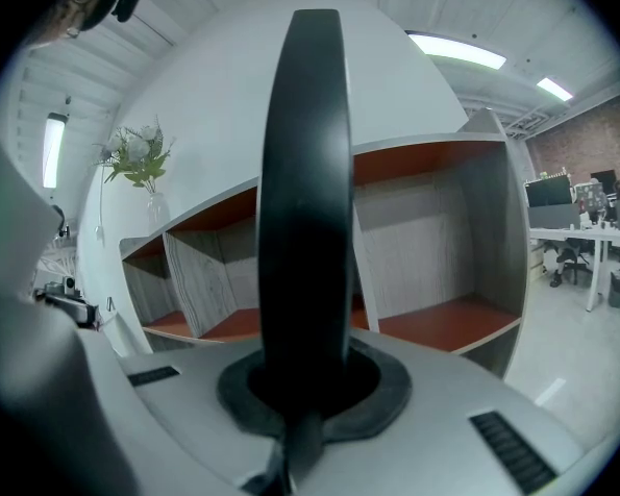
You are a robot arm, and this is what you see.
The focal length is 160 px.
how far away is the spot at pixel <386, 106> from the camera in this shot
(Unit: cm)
24.1 cm

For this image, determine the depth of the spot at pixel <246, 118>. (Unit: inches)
12.1 in

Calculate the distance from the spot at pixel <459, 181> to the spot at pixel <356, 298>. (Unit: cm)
30.9 cm

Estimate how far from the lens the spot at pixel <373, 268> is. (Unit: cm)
27.9 cm

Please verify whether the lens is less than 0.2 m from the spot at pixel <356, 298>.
no

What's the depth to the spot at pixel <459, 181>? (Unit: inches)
8.7 in

